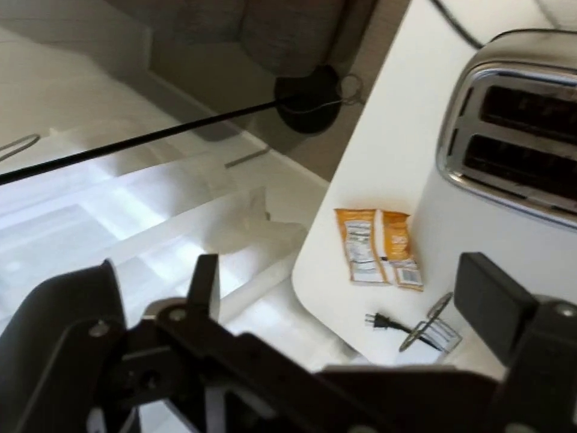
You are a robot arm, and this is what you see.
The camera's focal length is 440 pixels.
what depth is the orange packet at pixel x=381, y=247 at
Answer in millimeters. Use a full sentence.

In this image, the depth of the orange packet at pixel x=381, y=247 is roughly 754 mm.

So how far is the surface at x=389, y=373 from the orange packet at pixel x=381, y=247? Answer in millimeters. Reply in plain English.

Straight-line distance, the surface at x=389, y=373 to the orange packet at pixel x=381, y=247: 672 mm.

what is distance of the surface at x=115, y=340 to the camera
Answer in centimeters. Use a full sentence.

In this image, the depth of the surface at x=115, y=340 is roughly 10.1 cm.

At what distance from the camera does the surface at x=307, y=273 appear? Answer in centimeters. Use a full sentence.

Measured from the camera, the surface at x=307, y=273 is 91.2 cm away.

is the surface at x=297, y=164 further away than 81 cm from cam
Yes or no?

yes

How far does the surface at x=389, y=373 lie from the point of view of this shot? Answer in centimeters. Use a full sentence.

In this image, the depth of the surface at x=389, y=373 is roughly 9.6 cm.

